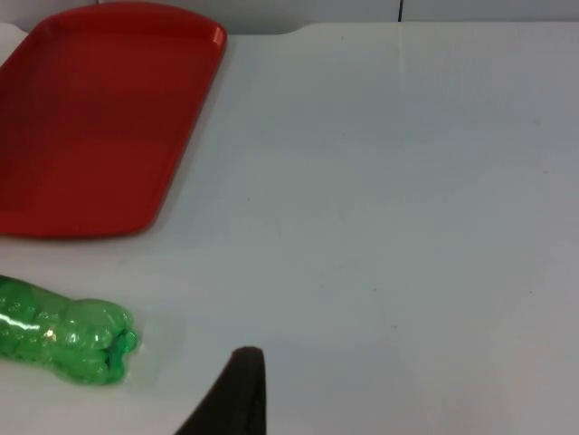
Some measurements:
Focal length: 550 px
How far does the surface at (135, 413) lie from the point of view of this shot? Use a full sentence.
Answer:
From the lens, the surface at (135, 413) is about 40.0 centimetres away.
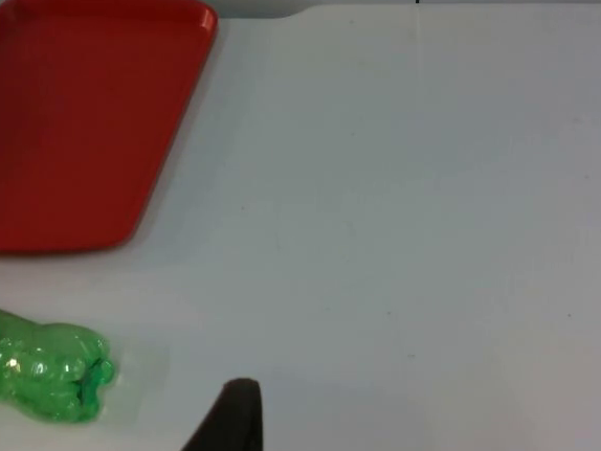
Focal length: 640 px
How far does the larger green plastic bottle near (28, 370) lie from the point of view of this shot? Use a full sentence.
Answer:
From the lens, the larger green plastic bottle near (28, 370) is about 38.4 centimetres away.
